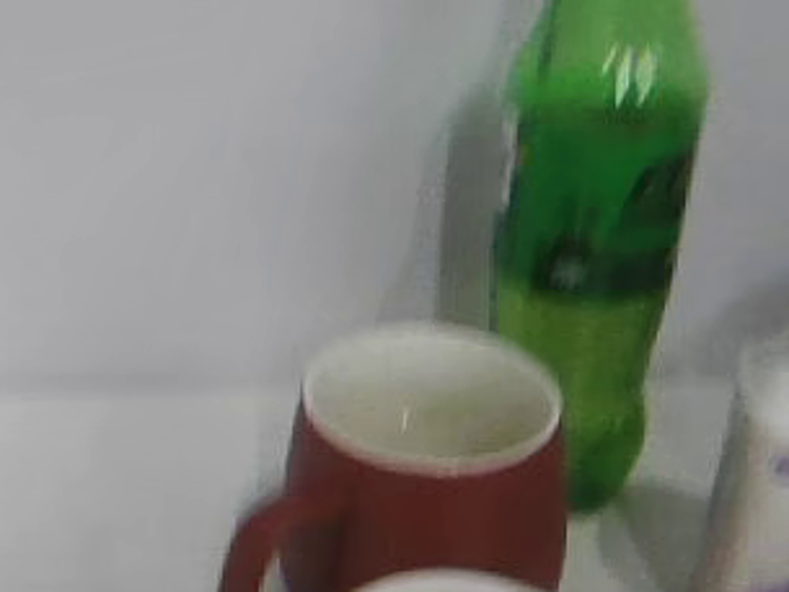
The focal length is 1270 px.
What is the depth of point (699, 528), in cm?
47.1
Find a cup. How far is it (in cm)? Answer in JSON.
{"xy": [425, 440], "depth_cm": 44.4}
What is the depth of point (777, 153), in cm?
52.2
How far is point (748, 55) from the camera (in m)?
0.502
